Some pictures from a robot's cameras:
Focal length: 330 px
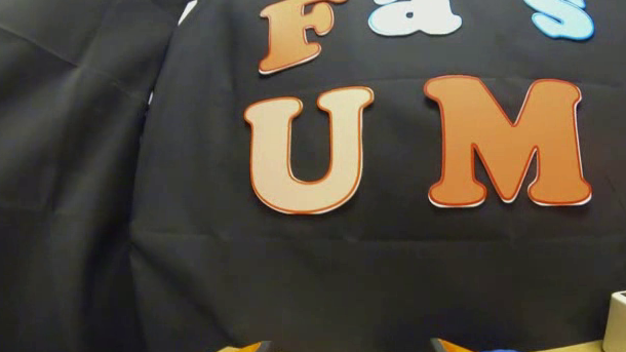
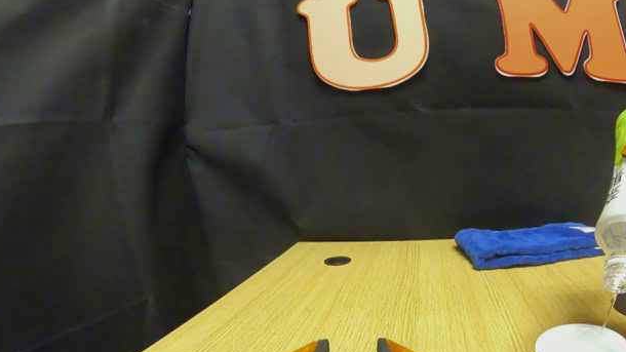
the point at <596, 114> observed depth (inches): 20.0
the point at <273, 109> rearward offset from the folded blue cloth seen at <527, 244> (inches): 10.3
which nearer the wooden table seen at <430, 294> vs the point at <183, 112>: wooden table seen at <430, 294>
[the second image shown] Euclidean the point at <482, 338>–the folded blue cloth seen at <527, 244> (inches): 12.1
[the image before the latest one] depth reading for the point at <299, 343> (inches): 27.1
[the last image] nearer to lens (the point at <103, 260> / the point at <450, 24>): point at <103, 260>
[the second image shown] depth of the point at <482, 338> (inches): 11.7
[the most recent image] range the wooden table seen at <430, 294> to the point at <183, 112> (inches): 27.6
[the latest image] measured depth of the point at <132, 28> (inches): 22.4
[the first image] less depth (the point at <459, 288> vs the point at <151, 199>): point at <459, 288>
